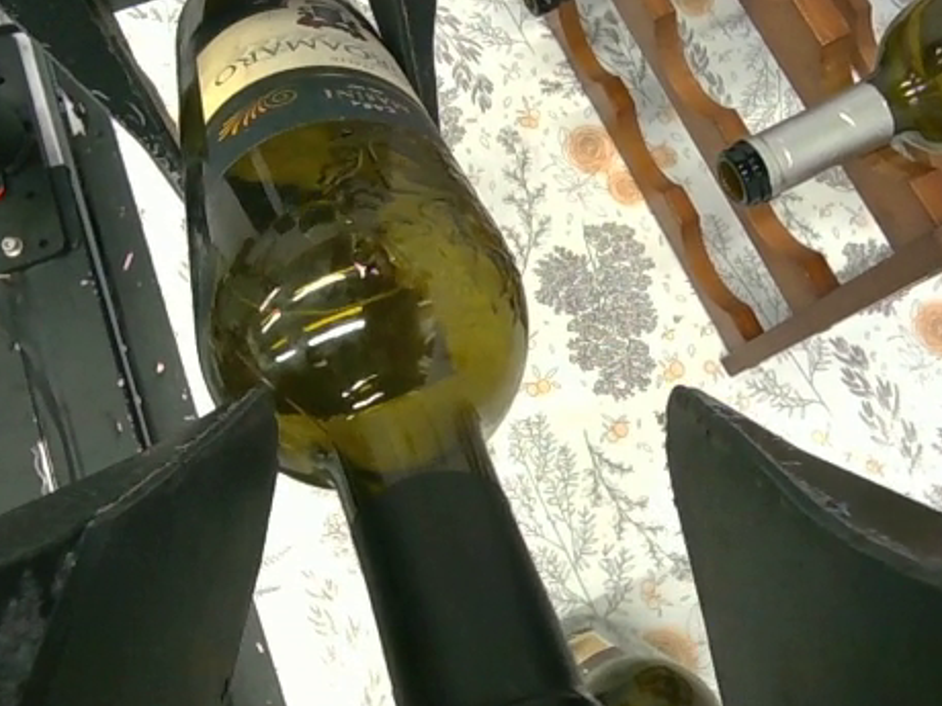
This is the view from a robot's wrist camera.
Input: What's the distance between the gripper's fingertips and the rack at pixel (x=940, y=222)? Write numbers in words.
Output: ten inches
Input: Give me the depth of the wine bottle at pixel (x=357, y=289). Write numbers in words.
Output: six inches
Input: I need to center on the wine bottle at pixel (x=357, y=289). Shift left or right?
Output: left
